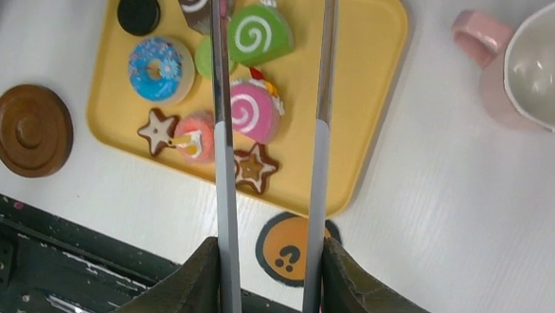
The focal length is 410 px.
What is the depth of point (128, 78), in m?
0.446
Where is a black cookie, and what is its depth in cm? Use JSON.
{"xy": [137, 9], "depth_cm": 42.3}
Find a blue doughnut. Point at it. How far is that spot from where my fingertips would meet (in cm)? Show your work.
Where the fingertips would meet: at (272, 245), depth ≈ 15.0 cm
Blue doughnut: at (159, 50), depth ≈ 40.0 cm
Ahead = object depth − fingertip depth = 40.0 − 15.0 = 25.0 cm
Right of the fingertips ≈ -11.3 cm
Down from the fingertips ≈ -16.2 cm
Total distance = √(ahead² + right² + down²) = √(25.0² + (-11.3)² + (-16.2)²) = 31.9 cm
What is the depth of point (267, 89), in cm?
38.8
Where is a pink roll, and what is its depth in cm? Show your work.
Position in the image: (257, 107)
Edge pixels: (257, 80), (257, 141)
Size in the image = 141 − 80 = 61 px
Physical size ≈ 5.8 cm
Depth = focal length × physical size / size in the image = 410 × 5.8 / 61 = 39.0 cm
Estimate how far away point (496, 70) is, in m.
0.290
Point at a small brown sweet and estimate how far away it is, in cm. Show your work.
Position in the image: (31, 120)
Edge pixels: (32, 84), (32, 176)
Size in the image = 176 − 84 = 92 px
Physical size ≈ 10.7 cm
Depth = focal length × physical size / size in the image = 410 × 10.7 / 92 = 47.7 cm
